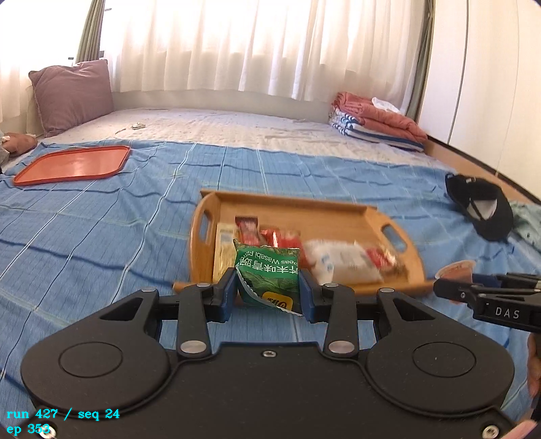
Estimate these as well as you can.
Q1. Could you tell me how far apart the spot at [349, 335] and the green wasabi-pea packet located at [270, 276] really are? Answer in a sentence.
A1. As the crow flies, the spot at [349, 335] to the green wasabi-pea packet located at [270, 276] is 81 mm.

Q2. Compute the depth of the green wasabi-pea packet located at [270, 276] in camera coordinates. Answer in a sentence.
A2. The z-distance from the camera to the green wasabi-pea packet located at [270, 276] is 143 mm.

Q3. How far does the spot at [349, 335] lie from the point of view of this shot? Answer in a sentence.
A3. The photo places the spot at [349, 335] at a depth of 65 mm.

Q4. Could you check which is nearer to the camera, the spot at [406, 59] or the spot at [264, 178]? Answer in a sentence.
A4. Between the spot at [406, 59] and the spot at [264, 178], the one more in the foreground is the spot at [264, 178].

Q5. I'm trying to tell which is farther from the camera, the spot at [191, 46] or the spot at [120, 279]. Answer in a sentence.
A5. Comparing how far the spot at [191, 46] and the spot at [120, 279] are from the camera, the farther is the spot at [191, 46].

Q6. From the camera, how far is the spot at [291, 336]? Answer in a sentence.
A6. The spot at [291, 336] appears at a camera distance of 250 mm.

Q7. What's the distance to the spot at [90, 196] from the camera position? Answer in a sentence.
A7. The distance from the camera to the spot at [90, 196] is 428 mm.

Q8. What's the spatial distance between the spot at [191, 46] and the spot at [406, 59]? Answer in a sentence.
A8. The 3D distance between the spot at [191, 46] and the spot at [406, 59] comes to 1505 mm.

